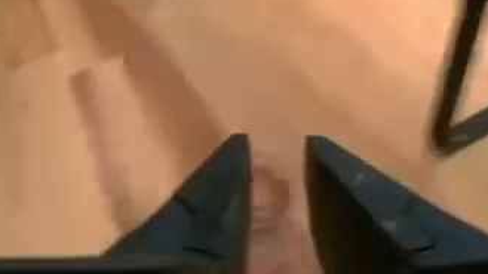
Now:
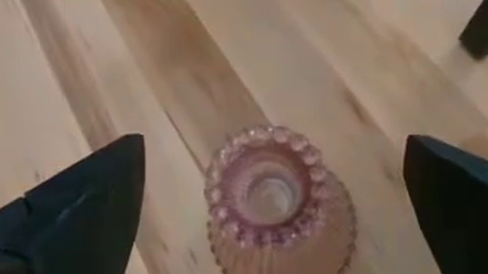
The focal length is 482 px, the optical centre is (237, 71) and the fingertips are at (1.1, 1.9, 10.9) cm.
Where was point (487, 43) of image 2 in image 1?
[445, 140]
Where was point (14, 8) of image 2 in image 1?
[67, 103]
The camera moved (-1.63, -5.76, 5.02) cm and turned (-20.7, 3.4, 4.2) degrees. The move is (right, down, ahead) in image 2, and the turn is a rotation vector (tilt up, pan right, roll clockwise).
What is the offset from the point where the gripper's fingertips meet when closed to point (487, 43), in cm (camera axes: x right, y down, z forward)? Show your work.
Match in image 1: (445, 140)
Lens distortion: small
With the camera's turn undone = (445, 140) rotated by (20.7, -3.4, -4.2) degrees = (413, -50)
Disparity in y = -50 - 43 = -93 px
Pixels from centre = -50 - 71 = -121 px
Depth = (focal length * move down - pixels from centre * move ahead) / disparity = (482 * (-5.76) - (-121) * 5.02) / (-93) = (-2776.32 - (-607.42)) / (-93) = -2168.9 / (-93) = 23.3 cm
Right of the camera = (x - centre x) * depth / focal length = (487 - 237) * 23.3 / 482 = 12.1 cm
Down from the camera = (y - centre y) * depth / focal length = (43 - 71) * 23.3 / 482 = -1.4 cm
From the fingertips = (right, down, depth) - fingertips = (12.1, -1.4, 23.3) - (1.1, 1.9, 10.9) = (11.0, -3.3, 12.4) cm
Between the fingers? no
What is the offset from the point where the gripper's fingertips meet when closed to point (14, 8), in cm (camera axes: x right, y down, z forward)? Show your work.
Match in image 1: (67, 103)
Lens distortion: small
With the camera's turn undone = (67, 103) rotated by (20.7, -3.4, -4.2) degrees = (23, -62)
Disparity in y = -62 - 8 = -70 px
Pixels from centre = -62 - 71 = -133 px
Depth = (focal length * move down - pixels from centre * move ahead) / disparity = (482 * (-5.76) - (-133) * 5.02) / (-70) = (-2776.32 - (-667.66)) / (-70) = -2108.66 / (-70) = 30.1 cm
Right of the camera ≈ -14.1 cm
Down from the camera ≈ -4.0 cm
From the fingertips = (right, down, depth) - fingertips = (-14.1, -4.0, 30.1) - (1.1, 1.9, 10.9) = (-15.2, -5.9, 19.2) cm
Between the fingers? no
